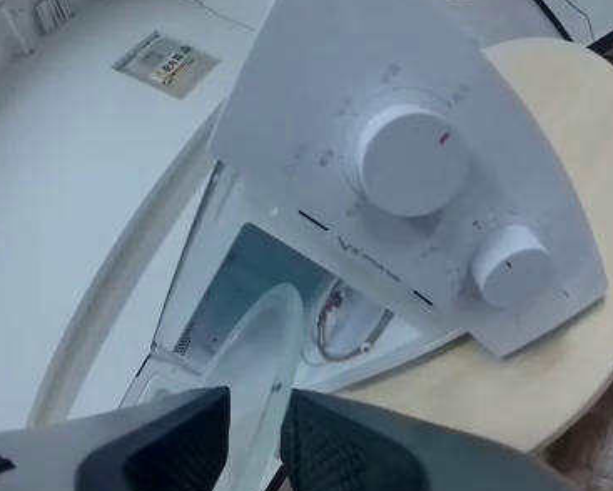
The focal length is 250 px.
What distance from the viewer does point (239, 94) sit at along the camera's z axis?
0.304ft

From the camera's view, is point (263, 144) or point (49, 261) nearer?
point (263, 144)

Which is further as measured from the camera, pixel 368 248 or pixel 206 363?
pixel 206 363

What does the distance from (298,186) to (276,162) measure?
0.01m

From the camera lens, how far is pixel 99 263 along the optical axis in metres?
0.93

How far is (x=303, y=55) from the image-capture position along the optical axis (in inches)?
3.27

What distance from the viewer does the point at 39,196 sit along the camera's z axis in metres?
0.84

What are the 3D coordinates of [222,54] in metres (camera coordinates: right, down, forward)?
(-0.505, -1.304, 1.428)

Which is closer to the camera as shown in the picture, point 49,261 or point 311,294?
point 311,294

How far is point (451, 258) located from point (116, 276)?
140.4cm

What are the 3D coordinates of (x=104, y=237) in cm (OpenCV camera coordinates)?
(-94.4, -5.3, 95.7)

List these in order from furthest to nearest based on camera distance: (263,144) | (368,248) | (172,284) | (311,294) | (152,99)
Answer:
(152,99), (311,294), (172,284), (368,248), (263,144)

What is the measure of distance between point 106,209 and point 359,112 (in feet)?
4.36

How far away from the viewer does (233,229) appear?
17.2cm

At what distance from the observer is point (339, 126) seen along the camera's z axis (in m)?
0.10

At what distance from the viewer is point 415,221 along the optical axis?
0.383 ft

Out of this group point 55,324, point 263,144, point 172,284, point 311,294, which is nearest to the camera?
point 263,144

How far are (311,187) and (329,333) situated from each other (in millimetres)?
289

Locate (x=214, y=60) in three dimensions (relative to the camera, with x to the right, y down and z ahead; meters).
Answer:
(-0.556, -1.243, 1.410)

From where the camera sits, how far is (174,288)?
222 mm

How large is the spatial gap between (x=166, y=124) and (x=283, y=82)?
57.59 inches

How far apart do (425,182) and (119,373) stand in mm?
1466

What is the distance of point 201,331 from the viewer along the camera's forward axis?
37.3 cm
